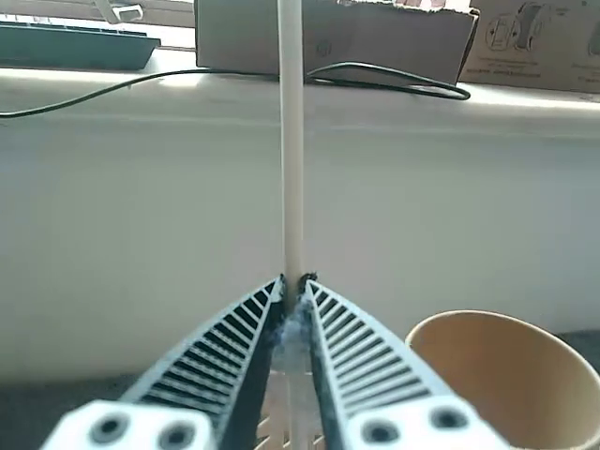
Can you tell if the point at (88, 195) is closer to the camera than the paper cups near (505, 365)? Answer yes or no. No
